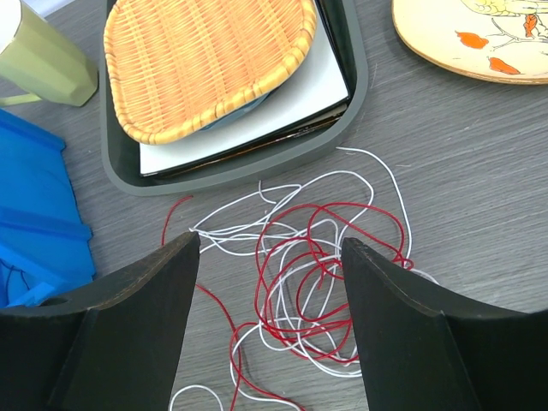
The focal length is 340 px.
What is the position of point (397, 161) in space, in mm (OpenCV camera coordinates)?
(107, -38, 292)

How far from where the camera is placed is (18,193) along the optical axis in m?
0.323

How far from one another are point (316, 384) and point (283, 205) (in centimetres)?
15.3

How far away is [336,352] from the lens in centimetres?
26.5

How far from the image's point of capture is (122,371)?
0.077m

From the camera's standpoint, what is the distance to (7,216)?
11.43 inches

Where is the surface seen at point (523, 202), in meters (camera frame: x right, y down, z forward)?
(0.191, -0.002, 0.255)

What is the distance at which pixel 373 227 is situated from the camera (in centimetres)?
28.5

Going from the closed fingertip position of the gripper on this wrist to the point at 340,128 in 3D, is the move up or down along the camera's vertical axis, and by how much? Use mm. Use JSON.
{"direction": "up", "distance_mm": 75}

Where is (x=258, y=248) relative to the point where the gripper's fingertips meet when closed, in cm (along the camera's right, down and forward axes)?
(-1.2, 2.1, 14.9)

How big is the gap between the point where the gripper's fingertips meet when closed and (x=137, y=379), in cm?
7.7

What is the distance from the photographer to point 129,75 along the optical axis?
0.321 m

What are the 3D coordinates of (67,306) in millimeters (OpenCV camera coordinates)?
(-43, 21, 68)

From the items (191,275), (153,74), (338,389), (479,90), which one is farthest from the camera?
(153,74)

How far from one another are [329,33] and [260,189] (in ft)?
0.523

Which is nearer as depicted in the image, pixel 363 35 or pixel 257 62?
pixel 257 62

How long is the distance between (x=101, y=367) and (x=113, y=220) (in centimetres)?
34.0

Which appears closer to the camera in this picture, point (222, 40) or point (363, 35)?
point (222, 40)

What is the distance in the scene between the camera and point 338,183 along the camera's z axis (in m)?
0.304

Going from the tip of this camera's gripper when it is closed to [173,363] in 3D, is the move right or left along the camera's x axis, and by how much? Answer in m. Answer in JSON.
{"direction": "left", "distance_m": 0.033}

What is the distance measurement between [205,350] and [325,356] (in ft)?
0.373

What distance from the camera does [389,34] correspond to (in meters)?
0.324

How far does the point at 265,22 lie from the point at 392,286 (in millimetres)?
270

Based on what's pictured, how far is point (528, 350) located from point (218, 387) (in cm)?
29.8

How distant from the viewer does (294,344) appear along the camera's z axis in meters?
0.268

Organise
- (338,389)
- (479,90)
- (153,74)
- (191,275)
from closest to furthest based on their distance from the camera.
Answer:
(191,275)
(338,389)
(479,90)
(153,74)

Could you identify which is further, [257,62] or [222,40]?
[222,40]
